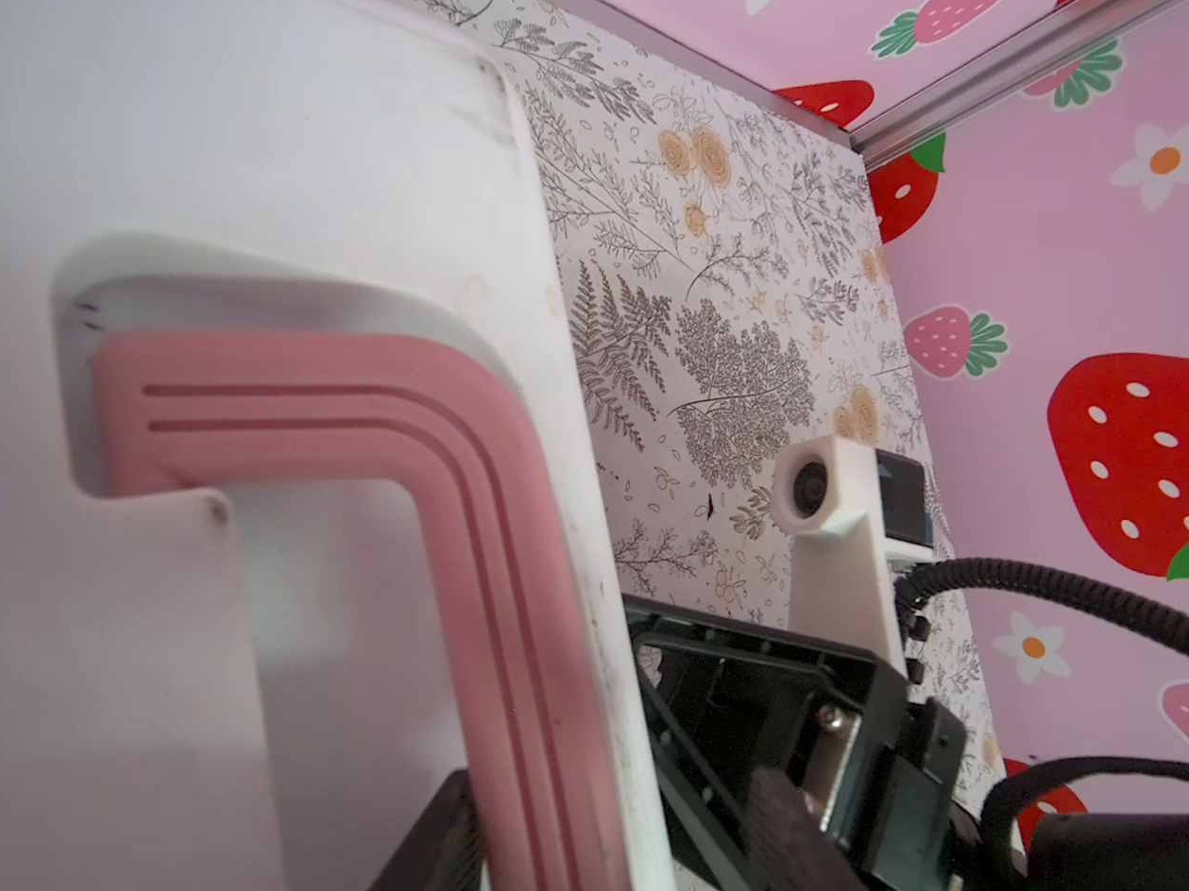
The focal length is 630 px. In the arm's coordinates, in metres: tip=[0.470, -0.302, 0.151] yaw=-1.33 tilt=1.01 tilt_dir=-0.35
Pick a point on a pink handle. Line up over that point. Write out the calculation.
Pink handle: pixel (220, 408)
Where the gripper would land: (587, 803)
Error right in the image ≈ -0.057 m
Error up in the image ≈ 0.048 m
Image right, in the arm's axes = (cos(yaw), sin(yaw)) = (cos(-1.33), sin(-1.33)) = (0.238, -0.971)
Image up, in the arm's axes = (-sin(yaw), cos(yaw)) = (0.971, 0.238)
Move = error right × image right + error up × image up = -0.057 × (0.238, -0.971) + 0.048 × (0.971, 0.238) = (0.033, 0.067) m
Target = tip + move = (0.470, -0.302) + (0.033, 0.067) = (0.503, -0.235) m
Length of the move = √(0.033² + 0.067²) = 0.075 m
Lined up before the move (within 0.02 m)? 0.075 ≥ 0.02, so no
